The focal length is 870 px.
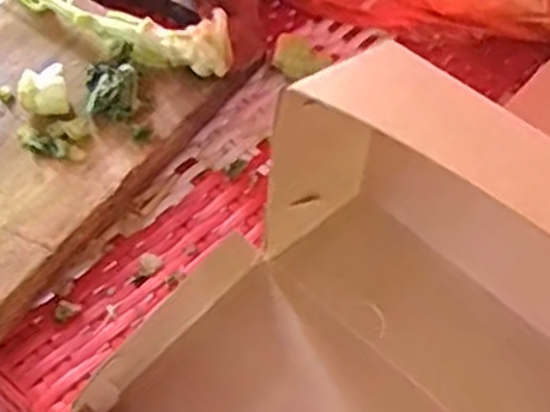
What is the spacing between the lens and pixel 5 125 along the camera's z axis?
1.448 feet

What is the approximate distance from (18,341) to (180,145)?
0.133 metres

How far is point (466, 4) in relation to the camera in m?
0.495

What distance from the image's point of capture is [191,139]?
455 millimetres

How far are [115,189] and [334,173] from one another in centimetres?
12.0

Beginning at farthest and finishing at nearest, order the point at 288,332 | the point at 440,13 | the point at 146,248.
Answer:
the point at 440,13, the point at 146,248, the point at 288,332

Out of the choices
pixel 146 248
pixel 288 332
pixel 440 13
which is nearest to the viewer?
pixel 288 332

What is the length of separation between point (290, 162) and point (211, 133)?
15.6 centimetres

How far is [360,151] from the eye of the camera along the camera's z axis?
35.0 cm

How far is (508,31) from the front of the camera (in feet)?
1.651

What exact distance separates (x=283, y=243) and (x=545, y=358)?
0.371 ft

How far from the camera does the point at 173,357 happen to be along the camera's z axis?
0.354 m

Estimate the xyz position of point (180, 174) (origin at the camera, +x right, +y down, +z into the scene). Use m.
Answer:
(-0.049, -0.016, 0.448)

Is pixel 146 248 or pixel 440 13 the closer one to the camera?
pixel 146 248

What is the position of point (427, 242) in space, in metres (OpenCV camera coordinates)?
(0.063, 0.016, 0.369)

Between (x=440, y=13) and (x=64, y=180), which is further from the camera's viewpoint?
(x=440, y=13)

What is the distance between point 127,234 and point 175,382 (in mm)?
97

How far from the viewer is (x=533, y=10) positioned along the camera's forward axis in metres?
0.482

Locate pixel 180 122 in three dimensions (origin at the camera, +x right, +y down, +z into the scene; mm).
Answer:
(-49, -42, 448)

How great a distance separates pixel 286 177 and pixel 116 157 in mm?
131

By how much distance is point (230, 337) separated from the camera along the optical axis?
0.354m

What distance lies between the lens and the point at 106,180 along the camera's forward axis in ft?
1.372
